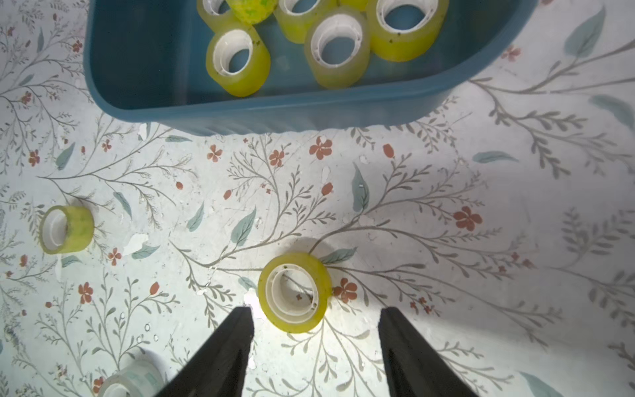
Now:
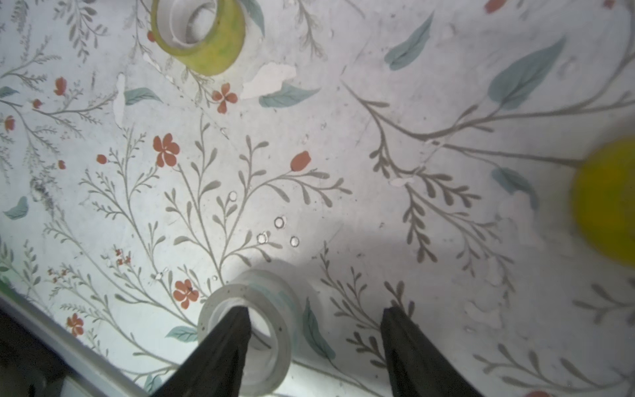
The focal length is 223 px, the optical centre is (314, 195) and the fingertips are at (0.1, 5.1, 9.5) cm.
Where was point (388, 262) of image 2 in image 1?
[201, 340]
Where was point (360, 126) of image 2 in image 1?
[180, 264]
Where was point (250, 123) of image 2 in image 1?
[128, 269]
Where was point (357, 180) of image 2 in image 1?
[181, 294]
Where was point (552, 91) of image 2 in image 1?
[255, 234]
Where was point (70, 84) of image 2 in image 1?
[29, 258]
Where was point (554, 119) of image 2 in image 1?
[258, 249]
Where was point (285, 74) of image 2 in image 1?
[143, 239]
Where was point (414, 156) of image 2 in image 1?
[205, 277]
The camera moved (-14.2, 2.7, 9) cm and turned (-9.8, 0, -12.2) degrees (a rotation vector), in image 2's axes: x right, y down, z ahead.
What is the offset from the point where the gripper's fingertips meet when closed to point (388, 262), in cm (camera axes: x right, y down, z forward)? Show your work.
Same point in image 1: (201, 340)
Lens distortion: small
With the camera's turn undone = (201, 340) rotated by (9.8, 0, 12.2) degrees = (188, 267)
Parallax in x = 188 - 388 = -200 px
Pixels from centre = 188 - 314 = -126 px
Depth = (focal length * move right - pixels from centre * move ahead) / parallax = (223 * (-14.2) - (-126) * 9) / (-200) = (-3166.6 - (-1134)) / (-200) = -2032.6 / (-200) = 10.2 cm
Right of the camera: about 3.4 cm
Down from the camera: about 2.9 cm
Offset = (right, down, depth) - fingertips = (3.4, 2.9, 10.2) - (0.1, 5.1, 9.5) = (3.3, -2.2, 0.7) cm
Between the fingers? no
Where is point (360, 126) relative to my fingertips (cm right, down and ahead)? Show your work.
Same point in image 1: (180, 264)
Lens distortion: small
With the camera's turn undone = (180, 264) rotated by (9.8, 0, 12.2) degrees = (176, 196)
Parallax in x = 176 - 360 = -184 px
Pixels from centre = 176 - 314 = -138 px
Depth = (focal length * move right - pixels from centre * move ahead) / parallax = (223 * (-14.2) - (-138) * 9) / (-184) = (-3166.6 - (-1242)) / (-184) = -1924.6 / (-184) = 10.5 cm
Right of the camera: about 2.2 cm
Down from the camera: about -3.0 cm
Offset = (right, down, depth) - fingertips = (2.2, -3.0, 10.5) - (0.1, 5.1, 9.5) = (2.1, -8.1, 1.0) cm
Between the fingers? no
